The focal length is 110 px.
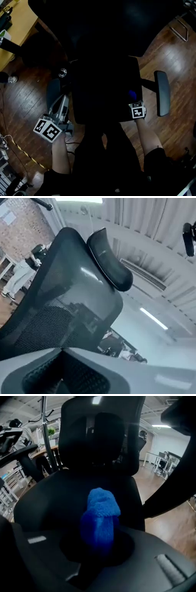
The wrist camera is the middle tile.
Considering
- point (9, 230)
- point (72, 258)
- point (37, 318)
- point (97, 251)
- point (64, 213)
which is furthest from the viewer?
point (64, 213)

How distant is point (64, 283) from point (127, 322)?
4.505m

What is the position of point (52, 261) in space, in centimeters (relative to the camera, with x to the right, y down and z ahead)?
(-13.5, -10.8, 29.5)

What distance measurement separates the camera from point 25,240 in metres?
2.345

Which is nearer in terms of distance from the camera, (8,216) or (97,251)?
(97,251)

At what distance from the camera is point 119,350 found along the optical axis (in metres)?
2.947

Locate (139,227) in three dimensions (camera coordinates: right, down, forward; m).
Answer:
(0.933, -1.363, 2.036)

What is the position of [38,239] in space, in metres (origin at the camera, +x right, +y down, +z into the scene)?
(-1.747, -1.810, 2.697)

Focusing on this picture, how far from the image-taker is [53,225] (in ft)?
9.203

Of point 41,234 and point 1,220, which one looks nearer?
point 1,220

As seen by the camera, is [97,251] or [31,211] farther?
[31,211]

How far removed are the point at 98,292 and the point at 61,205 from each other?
3.392m

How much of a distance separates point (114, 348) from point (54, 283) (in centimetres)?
295.3

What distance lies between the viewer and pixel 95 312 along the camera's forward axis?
0.480 metres

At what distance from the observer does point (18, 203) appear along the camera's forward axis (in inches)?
62.79

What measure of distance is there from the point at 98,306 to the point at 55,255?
0.287 m

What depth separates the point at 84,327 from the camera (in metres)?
0.437

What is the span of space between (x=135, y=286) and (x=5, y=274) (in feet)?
13.050

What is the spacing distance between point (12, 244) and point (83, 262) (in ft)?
9.982

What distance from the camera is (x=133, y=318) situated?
4453mm

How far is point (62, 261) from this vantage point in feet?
1.055

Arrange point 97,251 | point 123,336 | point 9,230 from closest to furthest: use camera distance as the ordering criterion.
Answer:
point 97,251 → point 9,230 → point 123,336

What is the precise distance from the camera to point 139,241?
2.206m
